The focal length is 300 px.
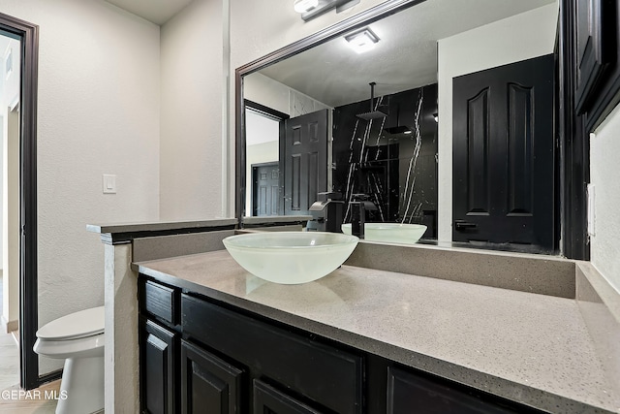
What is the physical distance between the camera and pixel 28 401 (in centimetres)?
170

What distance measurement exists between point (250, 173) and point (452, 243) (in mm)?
1118

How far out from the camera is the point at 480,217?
965 mm

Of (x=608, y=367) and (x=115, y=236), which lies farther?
(x=115, y=236)

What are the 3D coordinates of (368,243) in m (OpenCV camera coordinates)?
(0.22, 0.14, 1.15)

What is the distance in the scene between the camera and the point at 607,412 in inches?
13.5

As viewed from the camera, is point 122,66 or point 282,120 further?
point 122,66

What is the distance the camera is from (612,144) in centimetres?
53

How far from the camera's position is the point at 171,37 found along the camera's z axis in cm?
224

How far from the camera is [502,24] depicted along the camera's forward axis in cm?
93

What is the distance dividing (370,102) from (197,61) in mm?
1369

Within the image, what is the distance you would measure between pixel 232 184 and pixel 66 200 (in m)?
1.07

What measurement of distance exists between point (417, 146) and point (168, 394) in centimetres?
124

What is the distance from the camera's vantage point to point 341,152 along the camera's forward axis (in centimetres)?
130

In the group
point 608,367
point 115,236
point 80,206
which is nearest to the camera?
point 608,367

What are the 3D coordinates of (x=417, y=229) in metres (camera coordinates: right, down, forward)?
(0.38, 0.08, 1.09)

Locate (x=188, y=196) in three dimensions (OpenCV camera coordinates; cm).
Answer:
(-83, -7, 209)

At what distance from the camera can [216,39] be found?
187 centimetres

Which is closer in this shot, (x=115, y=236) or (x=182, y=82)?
(x=115, y=236)

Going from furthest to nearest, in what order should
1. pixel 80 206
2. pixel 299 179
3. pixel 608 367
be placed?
1. pixel 80 206
2. pixel 299 179
3. pixel 608 367

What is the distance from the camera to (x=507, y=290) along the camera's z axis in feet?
2.78

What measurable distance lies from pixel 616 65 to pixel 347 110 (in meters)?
0.93

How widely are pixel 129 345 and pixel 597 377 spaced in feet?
4.64
